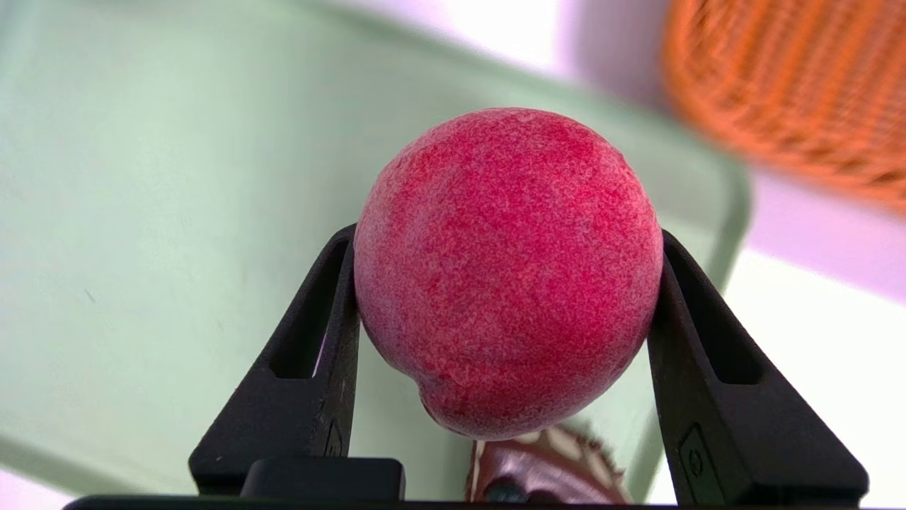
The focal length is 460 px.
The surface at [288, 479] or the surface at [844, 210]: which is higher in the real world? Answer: It's the surface at [288, 479].
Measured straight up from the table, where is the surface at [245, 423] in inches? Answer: Its height is 6.2 in.
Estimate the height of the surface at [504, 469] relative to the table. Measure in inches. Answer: Its height is 1.9 in.
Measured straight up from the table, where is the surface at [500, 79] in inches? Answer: It's 0.0 in up.
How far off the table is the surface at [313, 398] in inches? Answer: Its height is 6.0 in.
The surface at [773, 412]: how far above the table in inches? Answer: Its height is 6.1 in.
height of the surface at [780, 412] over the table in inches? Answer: It's 6.1 in up.
